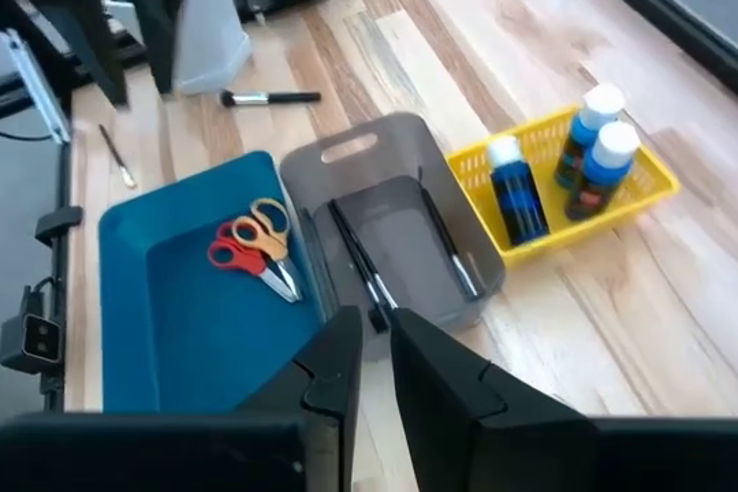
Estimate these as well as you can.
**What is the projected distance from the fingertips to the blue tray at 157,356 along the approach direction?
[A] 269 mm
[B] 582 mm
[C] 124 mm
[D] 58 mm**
A

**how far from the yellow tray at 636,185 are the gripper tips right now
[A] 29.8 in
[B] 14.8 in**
B

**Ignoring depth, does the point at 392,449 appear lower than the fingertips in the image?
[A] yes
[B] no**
A

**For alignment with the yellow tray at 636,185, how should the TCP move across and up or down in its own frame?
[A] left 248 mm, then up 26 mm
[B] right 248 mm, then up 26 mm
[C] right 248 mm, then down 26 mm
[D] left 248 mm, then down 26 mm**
C

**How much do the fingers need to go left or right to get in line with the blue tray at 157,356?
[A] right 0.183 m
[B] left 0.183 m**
B

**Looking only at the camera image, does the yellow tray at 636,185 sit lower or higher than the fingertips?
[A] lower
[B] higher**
B

